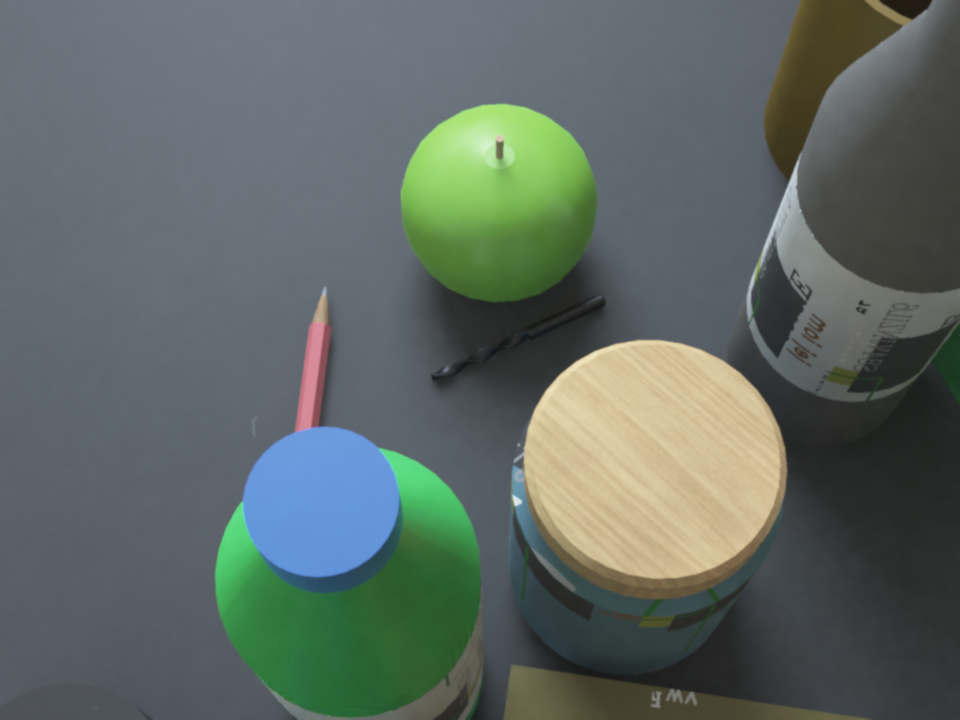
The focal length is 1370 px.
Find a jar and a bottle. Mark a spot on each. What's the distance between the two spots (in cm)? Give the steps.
Jar: pixel (642, 504), depth ≈ 33.6 cm
Bottle: pixel (353, 583), depth ≈ 26.7 cm
Difference across the image ≈ 6.5 cm
Depth difference = 33.6 − 26.7 = 6.9 cm
Distance = √(difference across the image² + depth difference²) = √(6.5² + 6.9²) = 9.5 cm
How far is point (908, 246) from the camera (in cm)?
32.8
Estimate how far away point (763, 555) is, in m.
0.35
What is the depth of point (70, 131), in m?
0.50
